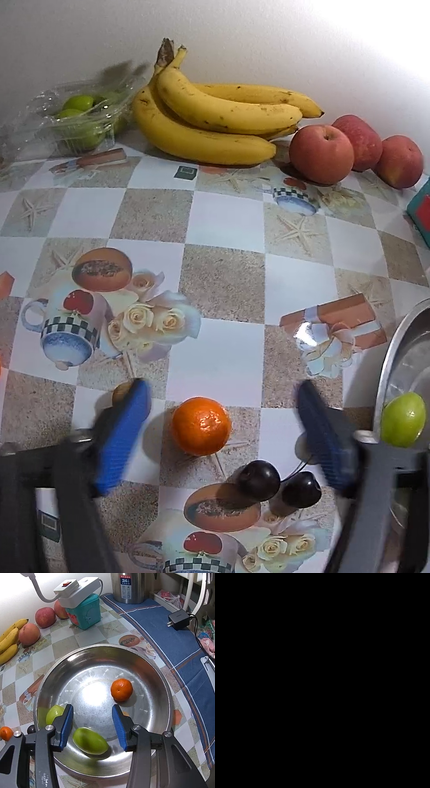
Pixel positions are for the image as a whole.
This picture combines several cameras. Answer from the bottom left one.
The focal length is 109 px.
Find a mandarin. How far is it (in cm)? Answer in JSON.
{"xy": [121, 689], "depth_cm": 15.9}
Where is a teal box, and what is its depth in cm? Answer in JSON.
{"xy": [86, 614], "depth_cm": 23.5}
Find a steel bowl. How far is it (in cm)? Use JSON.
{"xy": [102, 647], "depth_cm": 19.9}
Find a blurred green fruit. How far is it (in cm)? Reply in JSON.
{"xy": [90, 741], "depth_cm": 12.8}
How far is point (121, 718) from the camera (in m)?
0.087
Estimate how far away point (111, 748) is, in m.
0.152
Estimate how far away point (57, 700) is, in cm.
20.2
